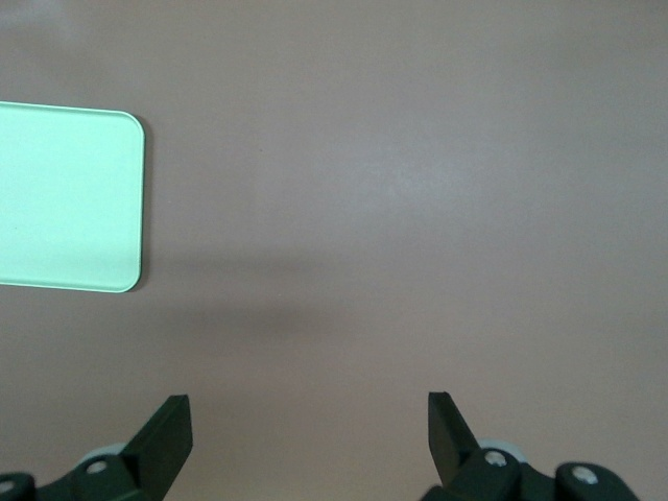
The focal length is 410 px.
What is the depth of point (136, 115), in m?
0.58
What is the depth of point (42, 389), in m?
0.63
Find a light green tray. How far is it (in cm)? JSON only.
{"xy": [70, 161], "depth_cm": 58.8}
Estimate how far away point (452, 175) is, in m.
0.59
